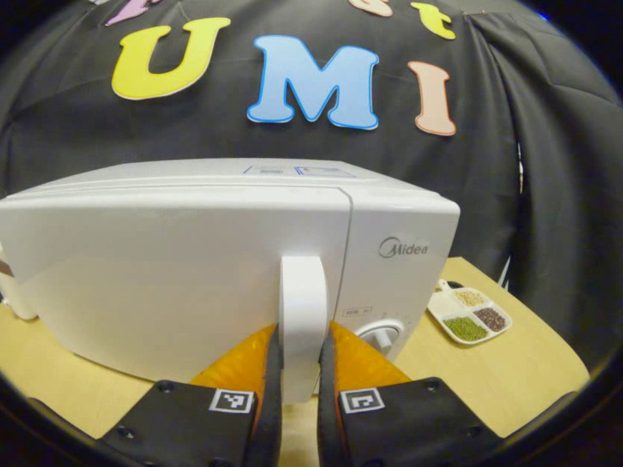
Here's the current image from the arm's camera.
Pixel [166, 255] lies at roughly 11.0 centimeters from the camera.
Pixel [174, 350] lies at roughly 14.2 centimeters from the camera.
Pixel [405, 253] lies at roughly 13.0 centimeters from the camera.
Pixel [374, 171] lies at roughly 68.8 centimeters from the camera.
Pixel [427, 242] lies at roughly 12.9 centimeters from the camera.
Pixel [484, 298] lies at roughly 40.7 centimeters from the camera.
